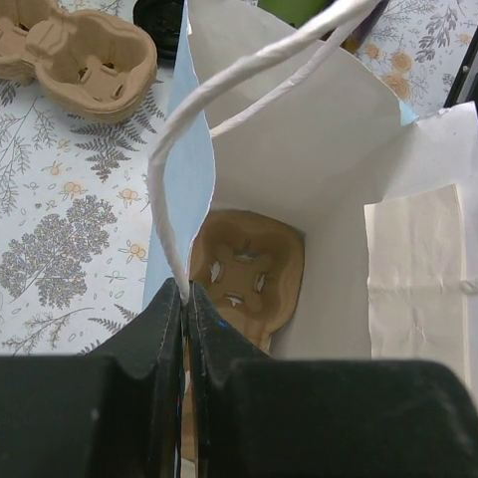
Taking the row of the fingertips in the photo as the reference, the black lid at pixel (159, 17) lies above it.
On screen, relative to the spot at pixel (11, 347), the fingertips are higher.
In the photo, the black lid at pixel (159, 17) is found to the left of the gripper.
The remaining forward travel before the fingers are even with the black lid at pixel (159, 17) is 40.2 centimetres.
